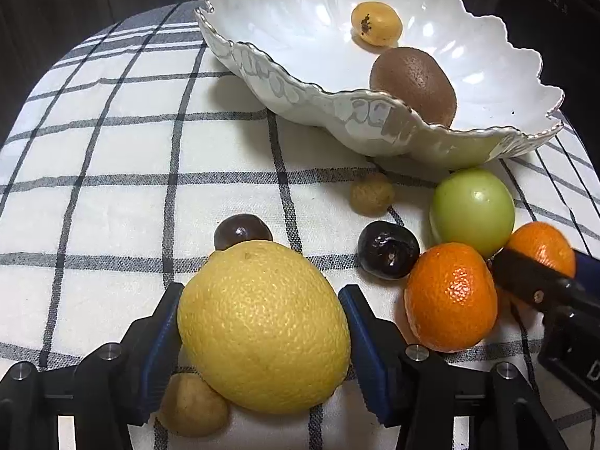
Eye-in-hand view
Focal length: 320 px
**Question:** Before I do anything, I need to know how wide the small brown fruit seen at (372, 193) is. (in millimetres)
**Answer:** About 23 mm.

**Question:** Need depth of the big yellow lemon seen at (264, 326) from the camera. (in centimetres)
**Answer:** About 8.3 cm.

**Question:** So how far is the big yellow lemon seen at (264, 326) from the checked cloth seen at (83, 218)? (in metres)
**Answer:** About 0.129 m.

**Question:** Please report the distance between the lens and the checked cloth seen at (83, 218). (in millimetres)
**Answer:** About 160 mm.

